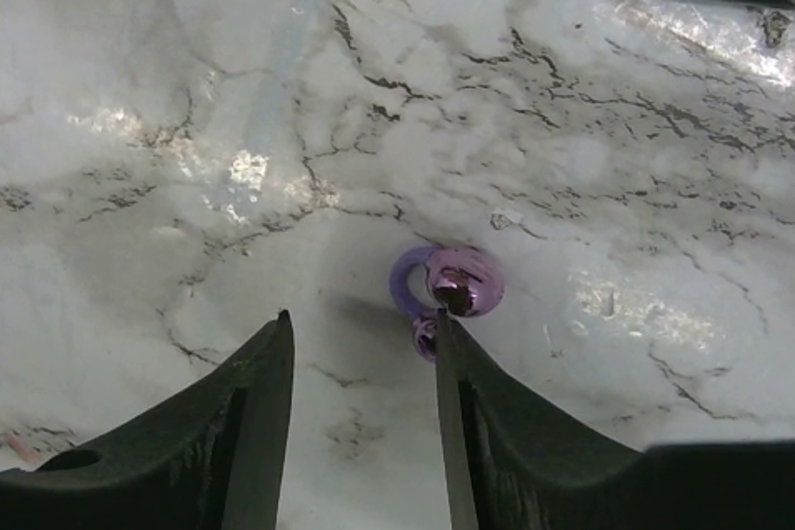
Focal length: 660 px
<question>whats the distance to the purple earbud near (x=464, y=282) from the gripper fingers
Tell me briefly.</question>
<answer>My estimate: 3 centimeters.</answer>
